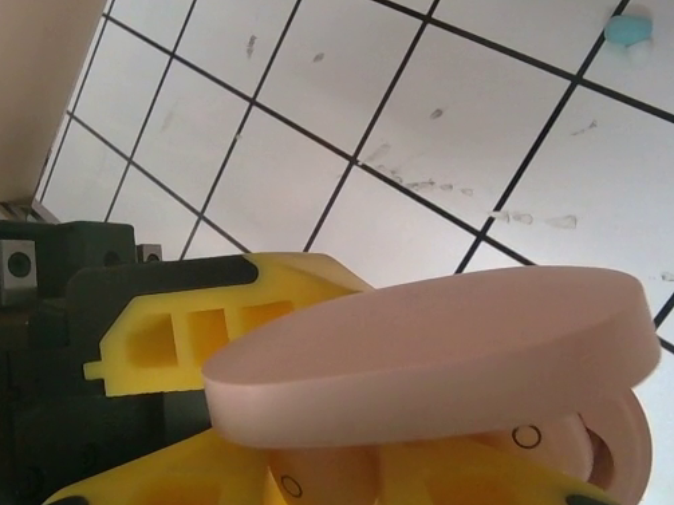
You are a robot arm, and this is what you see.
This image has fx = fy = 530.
nearer of the floor seen at [488, 94] and the spot at [14, 430] ... The spot at [14, 430].
depth of the spot at [290, 366] ... 64 mm.
the pink earbud seen at [324, 493] camera distance ... 85 mm.
the spot at [231, 160]-the lid seen at [434, 355] closer to camera ... The lid seen at [434, 355].
the spot at [54, 469] depth (from camera) ... 113 mm.
